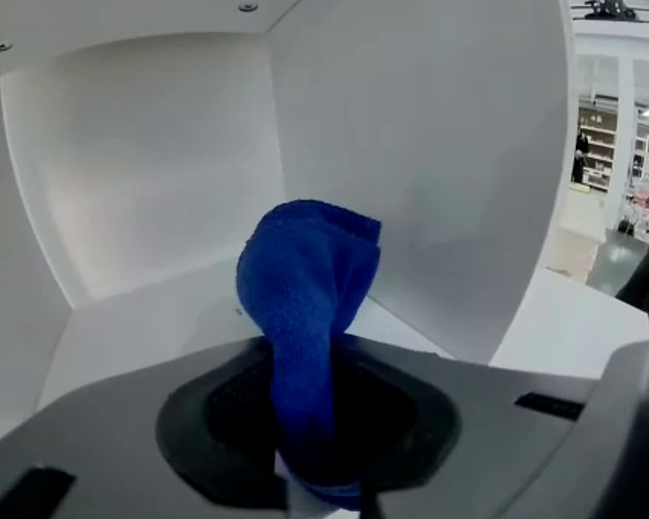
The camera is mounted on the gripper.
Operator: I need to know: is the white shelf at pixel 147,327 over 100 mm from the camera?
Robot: yes
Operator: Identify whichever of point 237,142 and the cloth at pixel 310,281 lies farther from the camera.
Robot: point 237,142
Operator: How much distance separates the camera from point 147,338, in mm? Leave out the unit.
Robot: 145
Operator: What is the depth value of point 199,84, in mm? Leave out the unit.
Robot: 158
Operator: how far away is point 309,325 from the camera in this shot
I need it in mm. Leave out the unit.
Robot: 76
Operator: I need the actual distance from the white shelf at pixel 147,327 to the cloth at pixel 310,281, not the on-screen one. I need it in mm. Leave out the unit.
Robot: 161
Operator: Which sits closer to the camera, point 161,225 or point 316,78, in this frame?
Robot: point 316,78
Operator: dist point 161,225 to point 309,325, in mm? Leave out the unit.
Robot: 205
